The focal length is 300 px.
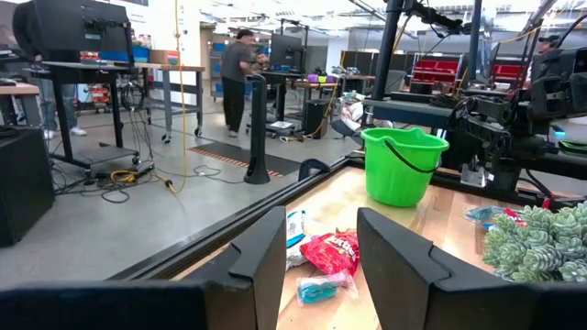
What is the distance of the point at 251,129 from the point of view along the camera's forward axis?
9.284 feet

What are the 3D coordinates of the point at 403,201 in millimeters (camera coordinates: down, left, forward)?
(64, -206, 573)

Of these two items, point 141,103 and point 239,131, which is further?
point 239,131

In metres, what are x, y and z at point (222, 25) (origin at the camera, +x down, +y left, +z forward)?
(-2.795, 1.443, 5.782)

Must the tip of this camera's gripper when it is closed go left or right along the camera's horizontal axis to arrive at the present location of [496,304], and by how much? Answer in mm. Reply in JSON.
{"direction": "right", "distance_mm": 19}

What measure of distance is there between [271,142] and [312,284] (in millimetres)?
4140

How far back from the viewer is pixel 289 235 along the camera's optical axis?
1.443ft

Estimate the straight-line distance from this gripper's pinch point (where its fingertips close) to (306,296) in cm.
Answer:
25.2

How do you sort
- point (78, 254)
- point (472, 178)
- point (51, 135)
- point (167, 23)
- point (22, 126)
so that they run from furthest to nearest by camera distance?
point (167, 23) → point (51, 135) → point (22, 126) → point (78, 254) → point (472, 178)

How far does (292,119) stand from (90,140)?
2.971 meters

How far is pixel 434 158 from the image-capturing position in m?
0.531

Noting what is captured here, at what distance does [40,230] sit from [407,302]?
2.486 m

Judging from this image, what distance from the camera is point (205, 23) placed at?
5.670 m

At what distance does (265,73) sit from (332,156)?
1592 millimetres

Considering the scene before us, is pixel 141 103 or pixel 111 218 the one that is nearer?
pixel 111 218

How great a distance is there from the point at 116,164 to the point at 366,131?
10.023 ft

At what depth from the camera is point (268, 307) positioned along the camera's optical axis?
7.1 centimetres

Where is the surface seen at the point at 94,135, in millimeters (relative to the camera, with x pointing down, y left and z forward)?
(-409, 2508, 3671)

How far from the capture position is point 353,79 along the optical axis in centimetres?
529.9

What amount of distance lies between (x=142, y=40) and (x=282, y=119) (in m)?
2.353

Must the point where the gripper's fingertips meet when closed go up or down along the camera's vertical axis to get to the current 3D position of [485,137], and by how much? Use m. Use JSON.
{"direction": "up", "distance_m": 0.093}

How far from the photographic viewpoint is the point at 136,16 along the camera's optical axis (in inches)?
162.01

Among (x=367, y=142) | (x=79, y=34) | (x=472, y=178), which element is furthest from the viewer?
(x=79, y=34)

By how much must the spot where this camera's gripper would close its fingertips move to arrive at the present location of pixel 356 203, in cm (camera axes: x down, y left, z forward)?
(5.2, -10.8, 47.6)

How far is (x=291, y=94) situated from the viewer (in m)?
5.863

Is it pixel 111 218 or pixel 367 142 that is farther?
pixel 111 218

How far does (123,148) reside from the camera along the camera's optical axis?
127.38 inches
